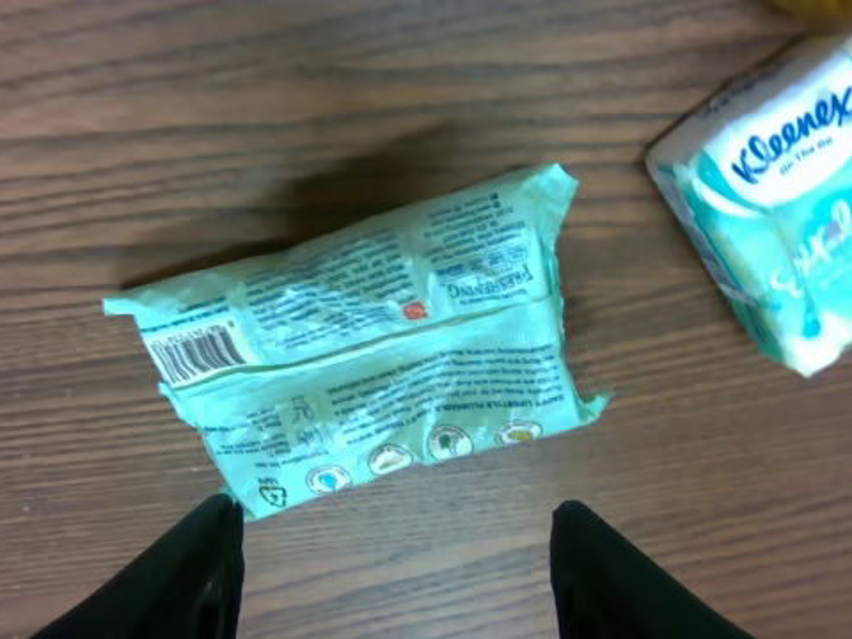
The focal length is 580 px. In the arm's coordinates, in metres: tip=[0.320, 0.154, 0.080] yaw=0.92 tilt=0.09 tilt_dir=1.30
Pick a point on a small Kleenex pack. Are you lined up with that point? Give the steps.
Small Kleenex pack: at (817, 196)
Where the gripper would land: (389, 323)
Gap right in the image: about 0.103 m
Gap up in the image: about 0.043 m
Image right, in the arm's axes = (cos(yaw), sin(yaw)) = (cos(0.92), sin(0.92)) = (0.606, 0.796)
Image up, in the arm's axes = (-sin(yaw), cos(yaw)) = (-0.796, 0.606)
Move = gap right * image right + gap up * image up = 0.103 * (0.606, 0.796) + 0.043 * (-0.796, 0.606) = (0.028, 0.108) m
Goal = tip + move = (0.320, 0.154) + (0.028, 0.108) = (0.348, 0.262) m
Length of the move = sqrt(0.028^2 + 0.108^2) = 0.112 m
Lined up (within 0.02 m)? 0.112 >= 0.02, so no
